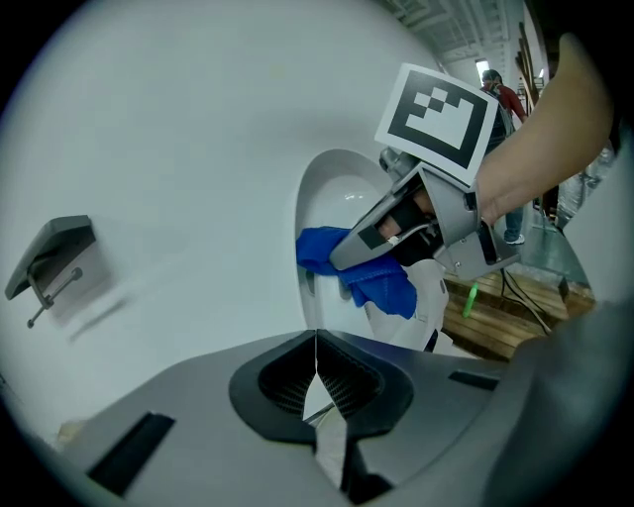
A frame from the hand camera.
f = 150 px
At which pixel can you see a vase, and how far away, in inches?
This image doesn't seem to have a vase in it.

Can you see the cloth?
Yes.

